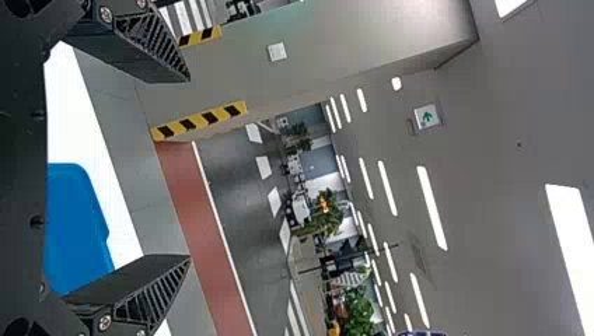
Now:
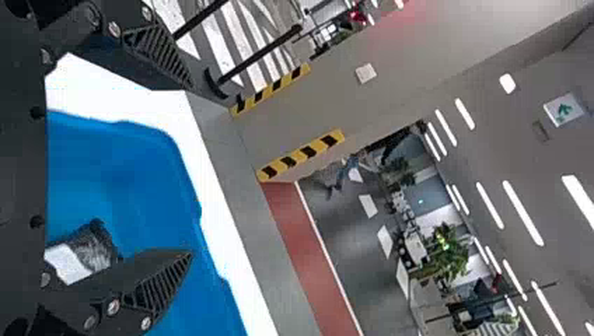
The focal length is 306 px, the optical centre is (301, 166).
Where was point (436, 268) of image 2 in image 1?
[315, 227]
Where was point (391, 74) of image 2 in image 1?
[301, 59]
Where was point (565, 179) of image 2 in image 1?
[418, 168]
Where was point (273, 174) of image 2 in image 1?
[170, 134]
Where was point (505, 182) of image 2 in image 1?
[379, 162]
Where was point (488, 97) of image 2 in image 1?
[379, 91]
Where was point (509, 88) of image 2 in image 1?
[396, 87]
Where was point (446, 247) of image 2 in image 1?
[326, 210]
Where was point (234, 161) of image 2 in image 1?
[126, 116]
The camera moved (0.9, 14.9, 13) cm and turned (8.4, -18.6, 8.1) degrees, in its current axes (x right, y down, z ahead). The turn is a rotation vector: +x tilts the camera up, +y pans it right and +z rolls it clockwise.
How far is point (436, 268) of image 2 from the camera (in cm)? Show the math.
Same point in image 1: (315, 227)
Lens distortion: small
With the camera's turn undone = (315, 227) rotated by (-8.4, 18.6, -8.1) degrees = (436, 272)
Parallax in y = 272 - 268 = 4 px, too small to triangulate
Estimated depth ≈ 809.5 cm
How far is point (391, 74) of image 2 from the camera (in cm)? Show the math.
Same point in image 1: (301, 59)
Lens distortion: small
With the camera's turn undone = (301, 59) rotated by (-8.4, 18.6, -8.1) degrees = (389, 98)
Parallax in y = 98 - 74 = 24 px
Pixels from centre = 98 - 166 = -68 px
Depth = (focal length × move down - pixels from centre × move ahead) / parallax = (306 × 14.9 - (-68) × 13) / 24 = (4559.4 - (-884)) / 24 = 5443.4 / 24 = 226.8 cm
